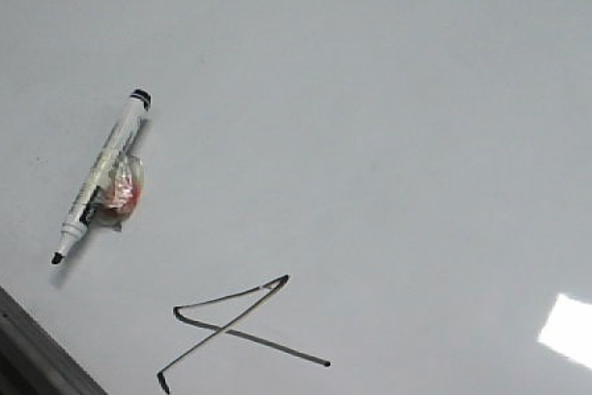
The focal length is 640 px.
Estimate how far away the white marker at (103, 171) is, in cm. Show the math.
Actual size ≈ 13.8 cm
Edge pixels: (56, 263), (144, 91)
Size in pixels = √((144 − 56)² + (263 − 91)²) = 193 px
Depth = focal length × actual size / size in pixels = 640 × 13.8 / 193 = 45.8 cm
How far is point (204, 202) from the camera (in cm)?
42.2
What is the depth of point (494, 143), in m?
0.380
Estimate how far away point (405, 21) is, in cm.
43.9
